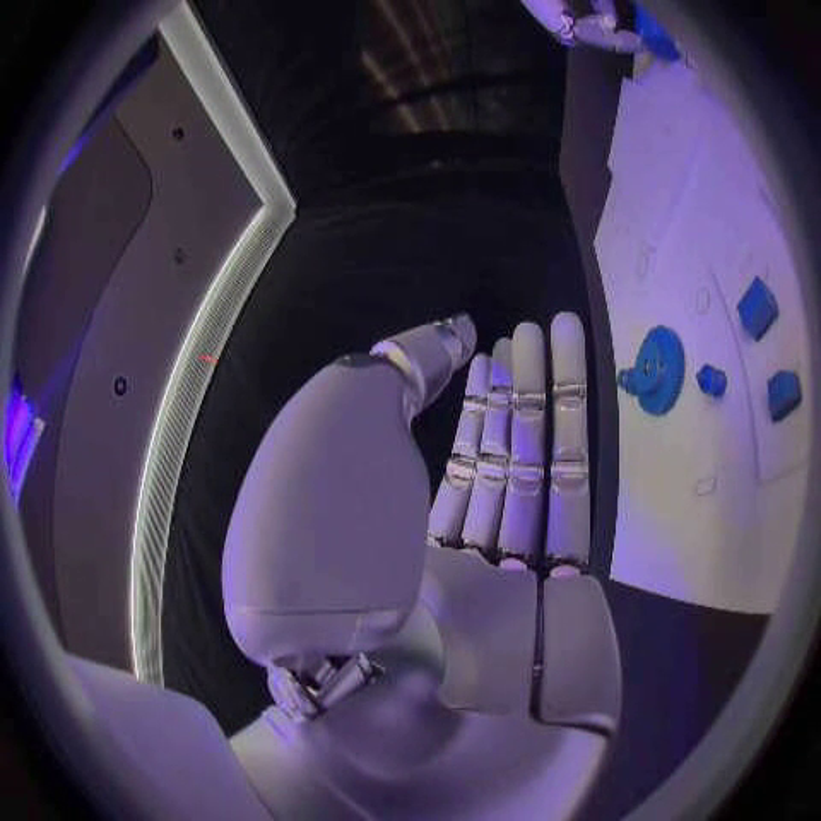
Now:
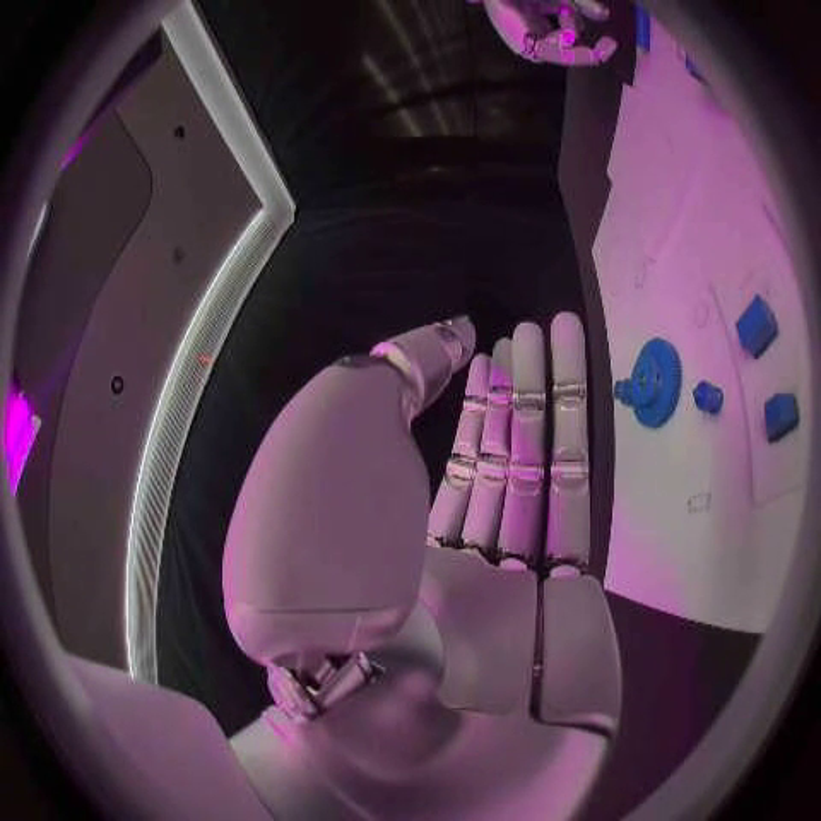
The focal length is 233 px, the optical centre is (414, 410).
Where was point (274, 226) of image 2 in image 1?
[275, 226]
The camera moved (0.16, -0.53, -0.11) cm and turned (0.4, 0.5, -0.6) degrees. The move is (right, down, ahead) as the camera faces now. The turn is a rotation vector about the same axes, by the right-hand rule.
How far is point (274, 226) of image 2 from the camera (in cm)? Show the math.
Match in image 1: (275, 226)
Lens distortion: too large to triangulate
Depth by eye ≈ 95.4 cm
